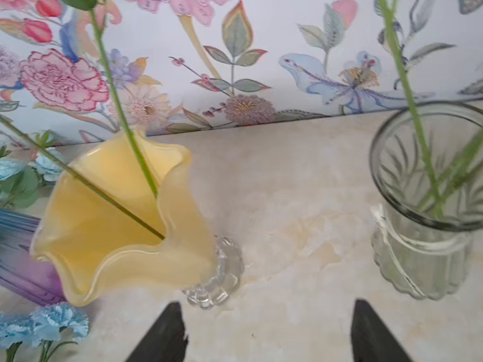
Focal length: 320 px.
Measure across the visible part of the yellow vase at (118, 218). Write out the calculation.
True size ≈ 12.5 cm
Endpoints: (106, 142), (130, 284)
Apparent size = √((130 - 106)² + (284 - 142)²) = 144 px
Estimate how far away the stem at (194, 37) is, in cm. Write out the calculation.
True size ≈ 9.7 cm
Endpoints: (183, 15), (214, 77)
Apparent size = √((214 - 183)² + (77 - 15)²) = 69 px
Distance = focal length · true size / apparent size = 320 · 9.7 / 69 = 45.0 cm
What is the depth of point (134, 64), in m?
0.492
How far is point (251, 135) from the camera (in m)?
0.571
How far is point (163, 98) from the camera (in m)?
0.549
